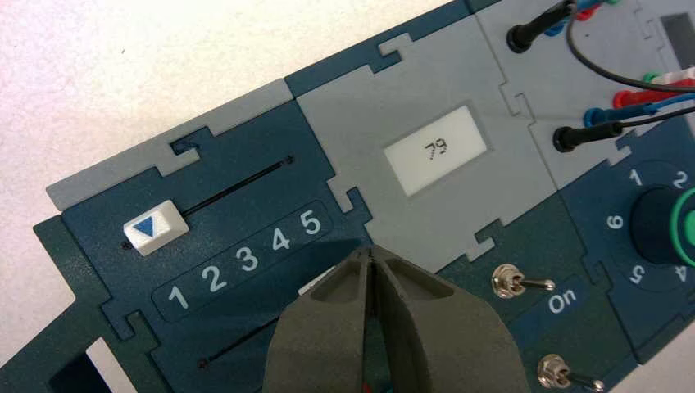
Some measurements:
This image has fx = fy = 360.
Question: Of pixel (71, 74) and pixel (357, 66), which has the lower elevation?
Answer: Pixel (71, 74)

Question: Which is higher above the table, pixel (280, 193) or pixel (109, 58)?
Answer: Pixel (280, 193)

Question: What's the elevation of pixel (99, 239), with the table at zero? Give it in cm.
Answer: 8.8 cm

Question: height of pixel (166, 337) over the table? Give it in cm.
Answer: 8.7 cm

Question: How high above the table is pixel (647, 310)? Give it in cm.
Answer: 8.5 cm

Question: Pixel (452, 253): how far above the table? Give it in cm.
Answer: 8.6 cm

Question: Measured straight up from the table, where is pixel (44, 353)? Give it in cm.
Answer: 8.8 cm

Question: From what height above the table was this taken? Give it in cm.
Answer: 23.9 cm

